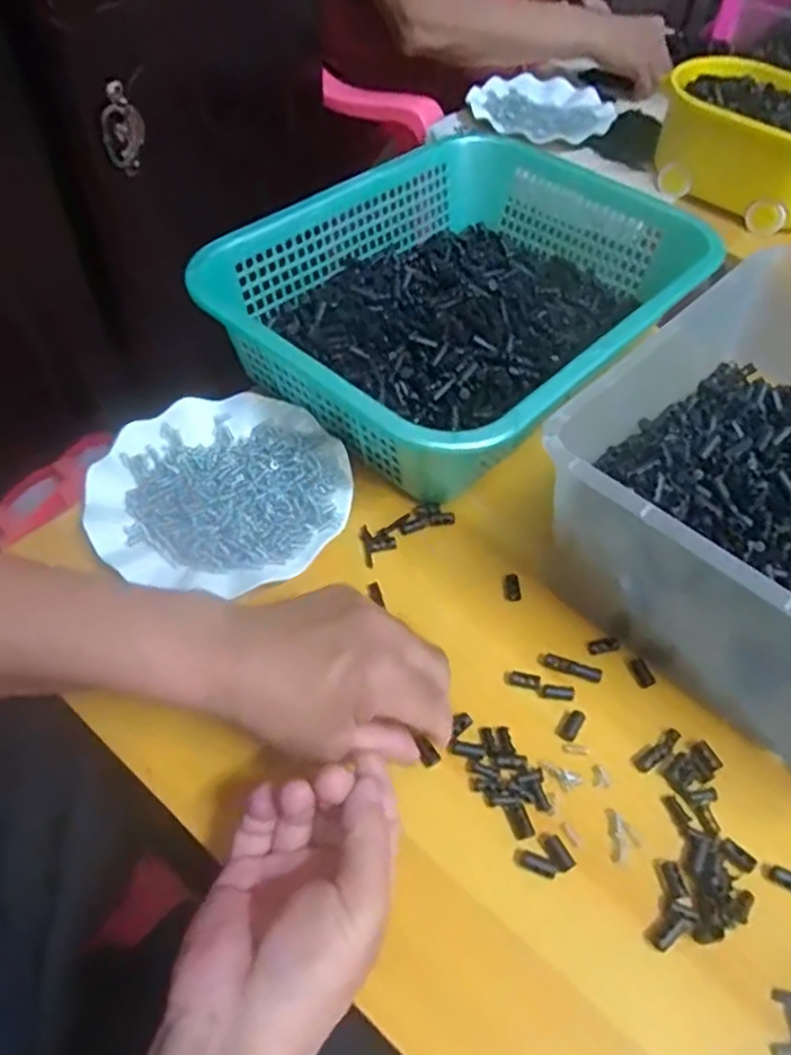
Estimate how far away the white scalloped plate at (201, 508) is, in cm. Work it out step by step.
Edges: (84, 495), (353, 495)
Physical span ≈ 19.6 cm
Span in pixels = 353 - 84 = 269 px
Focal length ≈ 700 px
Depth = focal length · physical span / span in pixels = 700 · 19.6 / 269 = 51.0 cm
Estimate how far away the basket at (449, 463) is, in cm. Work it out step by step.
Edges: (361, 461), (659, 198)
Physical span ≈ 33.8 cm
Span in pixels = √((659 - 361)² + (461 - 198)²) = 397 px
Depth = focal length · physical span / span in pixels = 700 · 33.8 / 397 = 59.6 cm
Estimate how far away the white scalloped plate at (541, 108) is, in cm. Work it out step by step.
Edges: (465, 102), (616, 116)
Physical span ≈ 20.1 cm
Span in pixels = √((616 - 465)² + (116 - 102)²) = 152 px
Depth = focal length · physical span / span in pixels = 700 · 20.1 / 152 = 92.6 cm
